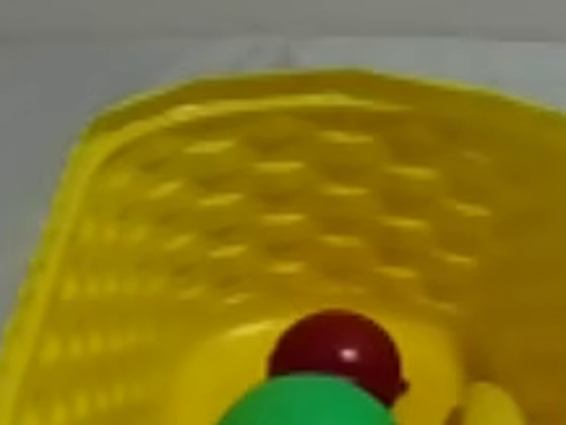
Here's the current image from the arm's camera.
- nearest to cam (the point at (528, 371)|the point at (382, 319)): the point at (528, 371)
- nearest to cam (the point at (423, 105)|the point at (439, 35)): the point at (423, 105)
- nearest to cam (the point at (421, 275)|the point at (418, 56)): the point at (421, 275)
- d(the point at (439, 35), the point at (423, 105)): 12.6 in
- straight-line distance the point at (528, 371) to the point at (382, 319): 3.2 in
